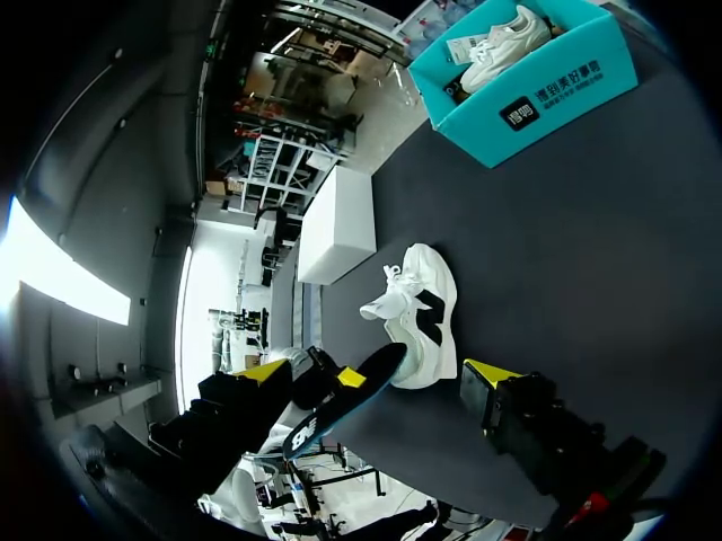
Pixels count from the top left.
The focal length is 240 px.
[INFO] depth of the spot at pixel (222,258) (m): 3.98
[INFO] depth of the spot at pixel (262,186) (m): 4.02
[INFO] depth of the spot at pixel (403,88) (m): 2.24
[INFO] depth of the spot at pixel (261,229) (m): 3.54
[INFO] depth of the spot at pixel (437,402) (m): 0.43
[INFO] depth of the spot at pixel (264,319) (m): 3.48
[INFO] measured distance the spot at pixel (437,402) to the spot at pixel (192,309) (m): 4.80
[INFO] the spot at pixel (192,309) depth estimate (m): 3.50
